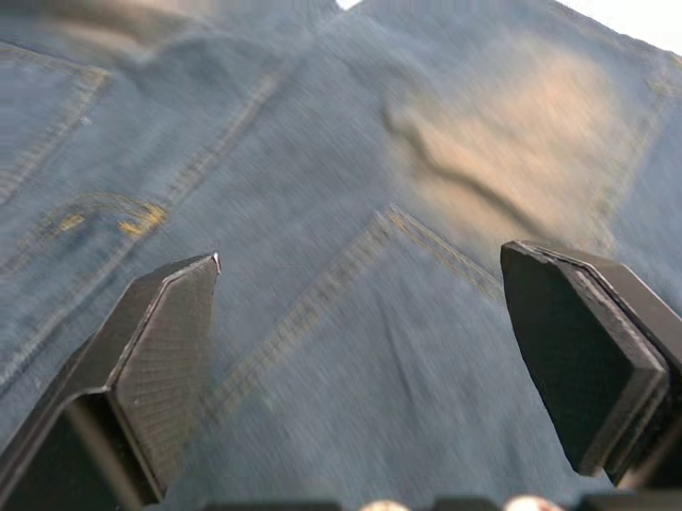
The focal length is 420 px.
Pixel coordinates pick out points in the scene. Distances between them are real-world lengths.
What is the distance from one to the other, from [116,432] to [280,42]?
24.5 cm

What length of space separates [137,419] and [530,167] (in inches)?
8.43

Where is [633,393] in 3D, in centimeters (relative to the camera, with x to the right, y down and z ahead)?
(4.4, 2.1, 6.1)

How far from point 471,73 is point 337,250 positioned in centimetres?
14.6

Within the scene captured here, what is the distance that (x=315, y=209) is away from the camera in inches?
7.77

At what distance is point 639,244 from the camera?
199mm

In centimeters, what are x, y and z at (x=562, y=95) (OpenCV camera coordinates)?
(13.5, -9.5, 25.0)

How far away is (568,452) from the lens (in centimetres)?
7.2

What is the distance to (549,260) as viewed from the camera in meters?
0.080

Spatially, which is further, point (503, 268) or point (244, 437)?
point (244, 437)

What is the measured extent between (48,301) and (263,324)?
0.093 m

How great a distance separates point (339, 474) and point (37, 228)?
173 mm

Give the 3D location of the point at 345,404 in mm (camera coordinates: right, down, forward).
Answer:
(2, 60, 162)

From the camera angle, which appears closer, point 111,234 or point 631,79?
point 111,234

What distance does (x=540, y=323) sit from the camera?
0.081m

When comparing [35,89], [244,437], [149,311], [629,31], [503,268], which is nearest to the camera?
[149,311]

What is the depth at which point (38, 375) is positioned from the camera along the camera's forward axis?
0.524ft

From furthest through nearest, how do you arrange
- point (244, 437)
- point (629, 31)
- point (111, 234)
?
point (629, 31) > point (111, 234) > point (244, 437)

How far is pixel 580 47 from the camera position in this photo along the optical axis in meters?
0.276

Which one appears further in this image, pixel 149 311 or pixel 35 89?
pixel 35 89

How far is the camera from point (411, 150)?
0.213 meters

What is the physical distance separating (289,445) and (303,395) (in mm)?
19

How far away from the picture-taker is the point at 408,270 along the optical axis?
0.608ft
